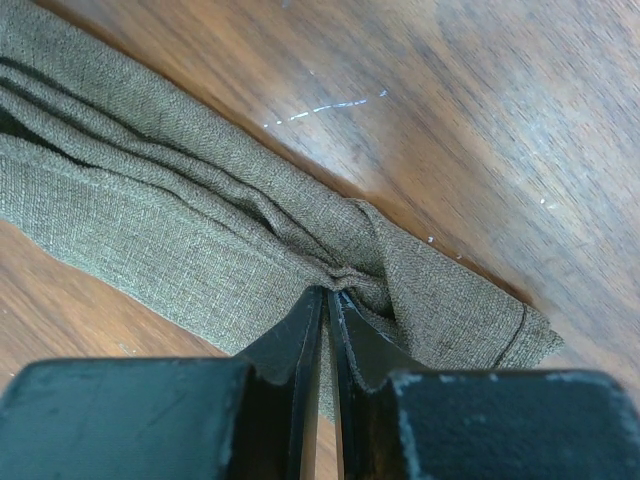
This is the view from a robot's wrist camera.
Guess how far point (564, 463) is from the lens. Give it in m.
0.029 metres
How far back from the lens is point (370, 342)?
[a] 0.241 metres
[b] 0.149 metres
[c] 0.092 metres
[c]
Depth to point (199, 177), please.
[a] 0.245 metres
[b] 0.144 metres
[b]
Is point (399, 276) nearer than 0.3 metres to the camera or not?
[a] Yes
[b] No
[a]
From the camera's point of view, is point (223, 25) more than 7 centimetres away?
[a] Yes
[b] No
[a]
